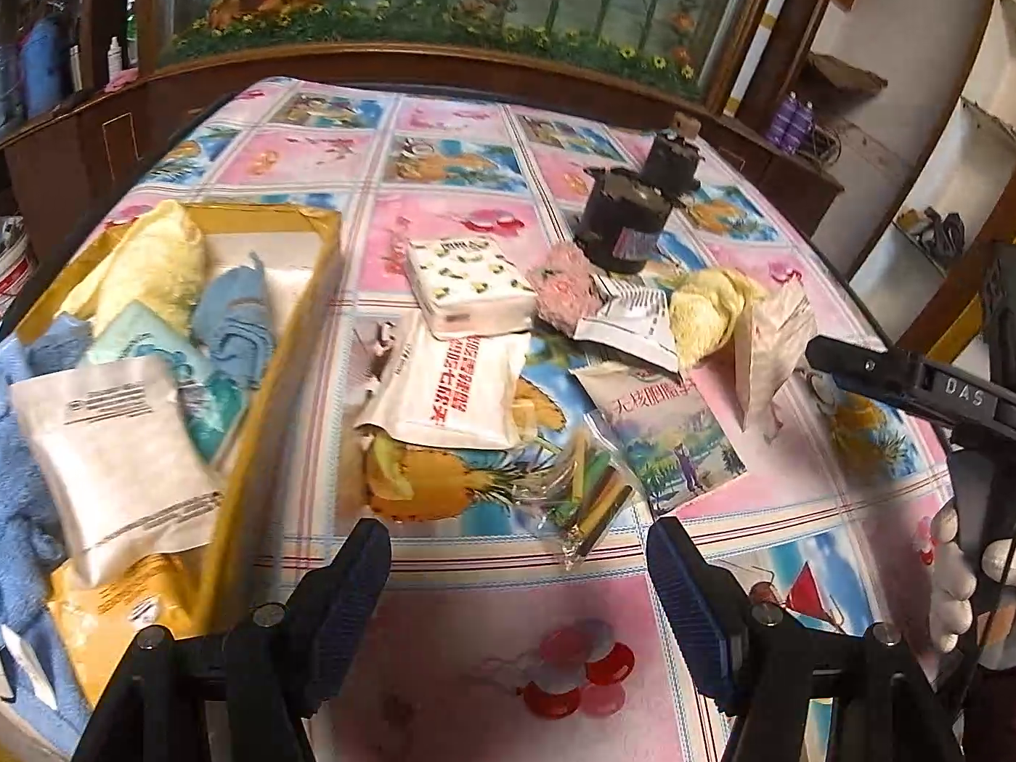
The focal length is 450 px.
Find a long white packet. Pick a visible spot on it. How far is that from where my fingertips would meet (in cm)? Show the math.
Where the fingertips would meet: at (516, 523), depth ≈ 13.1 cm
Long white packet: at (444, 394), depth ≈ 19.8 cm
Ahead = object depth − fingertip depth = 19.8 − 13.1 = 6.7 cm
Right of the fingertips ≈ -3.2 cm
Down from the fingertips ≈ -4.0 cm
Straight-line distance = √(ahead² + right² + down²) = √(6.7² + (-3.2)² + (-4.0)²) = 8.4 cm
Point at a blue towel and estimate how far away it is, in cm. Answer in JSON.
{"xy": [231, 318], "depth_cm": 16.1}
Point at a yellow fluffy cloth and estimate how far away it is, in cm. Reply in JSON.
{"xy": [706, 302], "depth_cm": 24.3}
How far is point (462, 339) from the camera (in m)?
0.221
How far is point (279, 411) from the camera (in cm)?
15.4
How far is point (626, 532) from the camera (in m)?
0.186
